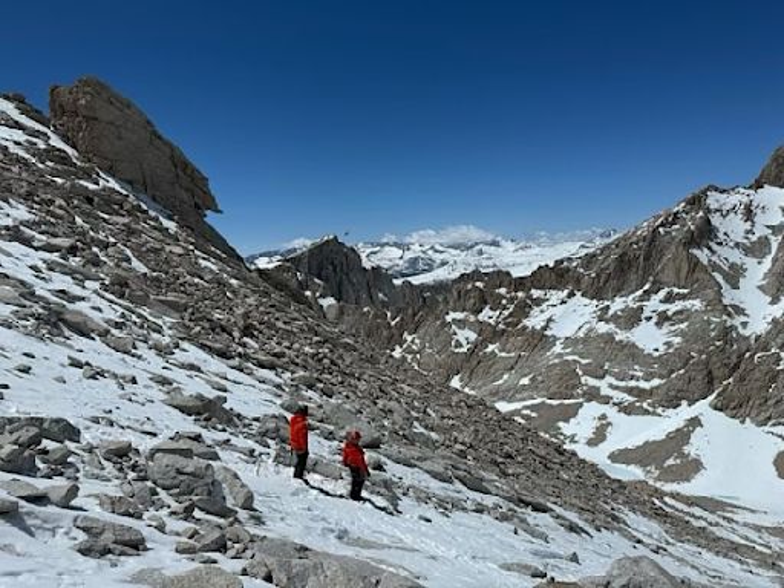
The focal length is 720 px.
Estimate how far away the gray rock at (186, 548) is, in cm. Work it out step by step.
Endpoints: (174, 547), (197, 548)
Actual size: about 32.0 cm
Size in the image = sqrt((197 - 174)^2 + (548 - 547)^2) = 23 px
Distance from the camera = focal length * actual size / size in the image = 720 * 32.0 / 23 = 1001.7 cm
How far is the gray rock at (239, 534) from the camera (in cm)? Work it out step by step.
Endpoints: (226, 534), (250, 534)
Actual size: about 36.3 cm
Size in the image = 250 - 226 = 24 px
Distance from the camera = focal length * actual size / size in the image = 720 * 36.3 / 24 = 1089.0 cm
